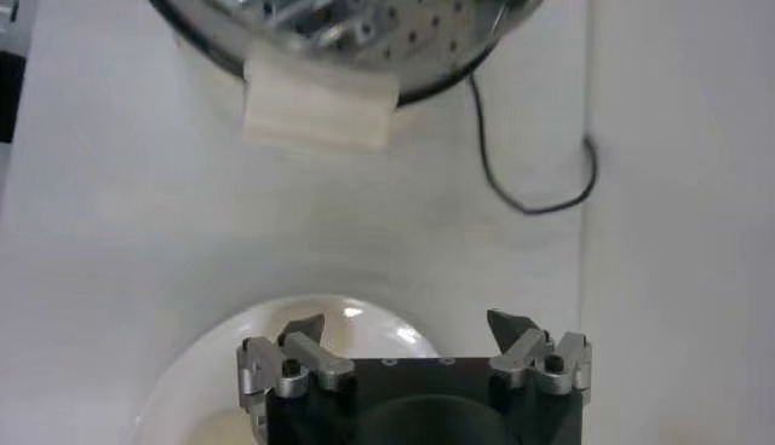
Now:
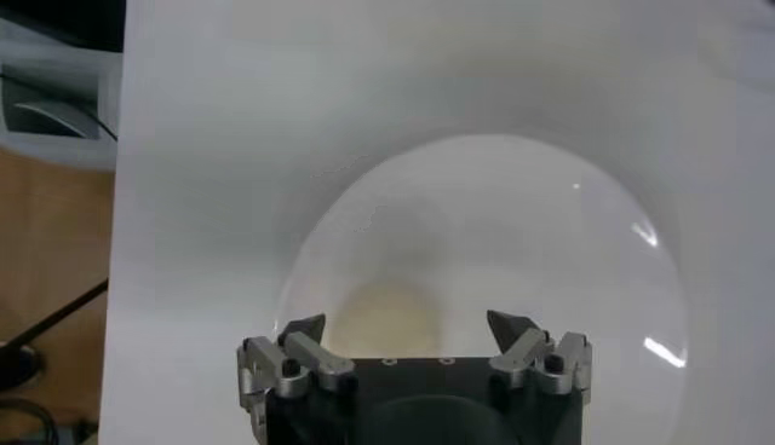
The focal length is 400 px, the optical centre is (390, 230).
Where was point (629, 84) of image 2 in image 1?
[428, 240]
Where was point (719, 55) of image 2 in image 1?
[493, 218]
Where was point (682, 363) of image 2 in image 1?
out of view
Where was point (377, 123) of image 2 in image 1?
[227, 276]
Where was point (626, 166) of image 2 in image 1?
[428, 302]
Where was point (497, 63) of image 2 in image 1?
[326, 226]
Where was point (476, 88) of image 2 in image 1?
[310, 246]
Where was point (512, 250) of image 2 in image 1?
hidden
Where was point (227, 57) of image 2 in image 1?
[97, 223]
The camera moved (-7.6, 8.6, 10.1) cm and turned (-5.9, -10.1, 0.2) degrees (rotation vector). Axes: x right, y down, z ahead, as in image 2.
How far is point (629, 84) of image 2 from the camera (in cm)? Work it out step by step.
Match in image 1: (428, 240)
Lens distortion: small
With the camera's turn undone = (428, 240) rotated by (5.9, 10.1, -0.2) degrees = (501, 198)
Shift in x = 501 - 629 = -128 px
Pixels from centre = 501 - 390 = 111 px
Depth = (focal length * move right - pixels from centre * move ahead) / shift = (400 * (-7.6) - 111 * 10.1) / (-128) = (-3040 - 1121.1) / (-128) = -4161.1 / (-128) = 32.5 cm
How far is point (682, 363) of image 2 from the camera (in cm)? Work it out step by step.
Match in image 1: out of view, so can't triangulate
Depth by eye ≈ 30.3 cm
